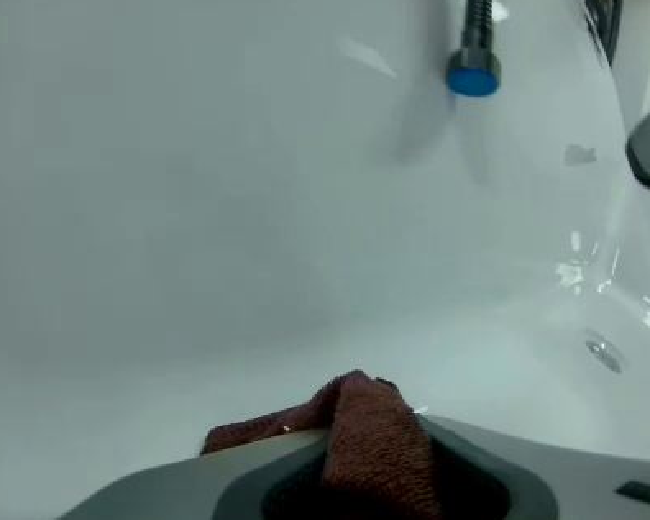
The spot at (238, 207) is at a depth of 3.5 inches.
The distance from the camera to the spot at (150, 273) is 3.2 inches.
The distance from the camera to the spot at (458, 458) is 2.1 inches.
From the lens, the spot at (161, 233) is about 3.1 inches away.
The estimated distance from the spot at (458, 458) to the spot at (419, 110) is 5.5 inches.
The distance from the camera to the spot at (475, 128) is 4.5 inches.
